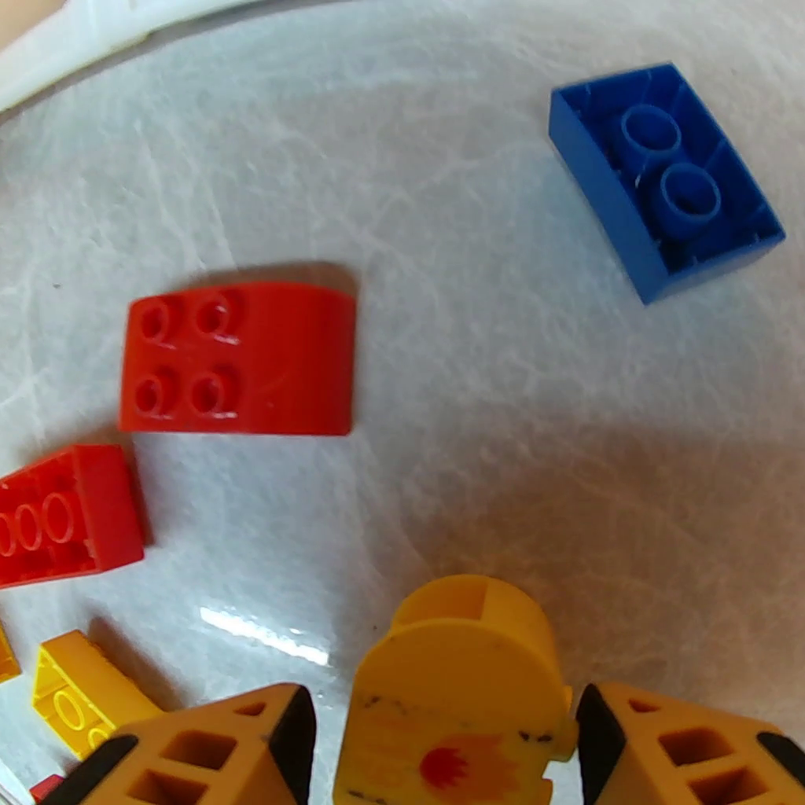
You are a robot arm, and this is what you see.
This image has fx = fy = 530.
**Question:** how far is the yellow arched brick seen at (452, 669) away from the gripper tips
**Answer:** approx 14 mm

